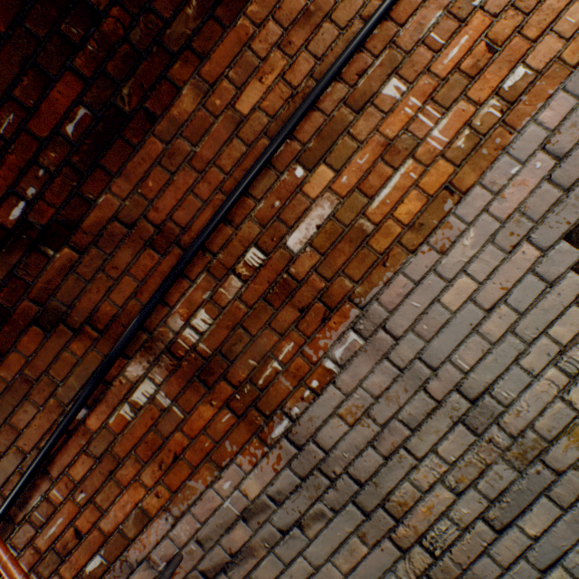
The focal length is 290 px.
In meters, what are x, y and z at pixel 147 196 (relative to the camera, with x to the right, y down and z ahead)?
(-0.64, -0.42, 1.30)

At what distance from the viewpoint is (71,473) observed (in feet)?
4.54

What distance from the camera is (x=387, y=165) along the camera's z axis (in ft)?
4.01

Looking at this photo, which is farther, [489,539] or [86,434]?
[86,434]

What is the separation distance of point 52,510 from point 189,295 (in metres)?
1.25

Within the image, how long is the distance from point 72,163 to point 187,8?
0.80m

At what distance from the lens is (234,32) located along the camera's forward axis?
1223 mm

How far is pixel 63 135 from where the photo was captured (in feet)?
3.99

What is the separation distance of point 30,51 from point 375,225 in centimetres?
152

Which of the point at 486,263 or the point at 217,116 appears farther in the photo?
the point at 217,116

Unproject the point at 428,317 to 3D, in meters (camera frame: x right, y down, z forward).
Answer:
(0.56, 0.12, 1.18)

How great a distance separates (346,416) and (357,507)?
0.37 m

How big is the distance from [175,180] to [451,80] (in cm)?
124

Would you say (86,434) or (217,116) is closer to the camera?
(217,116)

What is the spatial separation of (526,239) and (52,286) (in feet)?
6.66

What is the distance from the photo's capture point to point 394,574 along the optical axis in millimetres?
1149

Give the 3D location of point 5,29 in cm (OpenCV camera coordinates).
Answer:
(-106, -98, 109)

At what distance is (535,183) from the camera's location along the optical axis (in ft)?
3.73

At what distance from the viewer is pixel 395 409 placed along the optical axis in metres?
1.18

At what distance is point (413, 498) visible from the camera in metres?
1.15

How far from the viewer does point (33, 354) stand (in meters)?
1.37
